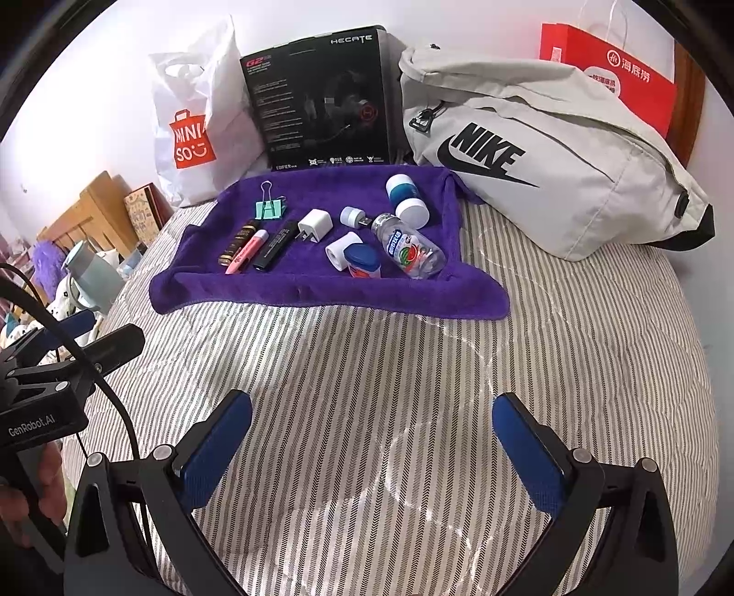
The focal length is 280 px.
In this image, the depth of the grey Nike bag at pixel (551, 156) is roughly 0.205 meters.
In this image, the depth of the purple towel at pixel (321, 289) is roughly 0.242 meters.
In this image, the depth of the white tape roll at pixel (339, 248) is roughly 0.267 meters.
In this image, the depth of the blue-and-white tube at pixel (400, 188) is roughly 0.305 meters.
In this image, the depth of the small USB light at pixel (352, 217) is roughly 0.304 meters.
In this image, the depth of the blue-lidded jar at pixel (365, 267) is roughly 0.247 meters.
